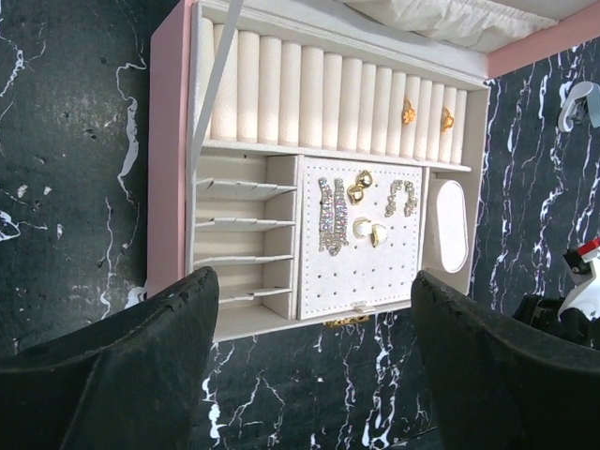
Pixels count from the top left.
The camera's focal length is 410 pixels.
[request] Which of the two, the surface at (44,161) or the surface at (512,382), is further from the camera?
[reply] the surface at (44,161)
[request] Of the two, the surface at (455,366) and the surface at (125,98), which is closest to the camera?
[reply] the surface at (455,366)
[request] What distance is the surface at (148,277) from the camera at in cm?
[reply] 26.7 centimetres
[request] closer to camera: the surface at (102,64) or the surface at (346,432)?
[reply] the surface at (102,64)
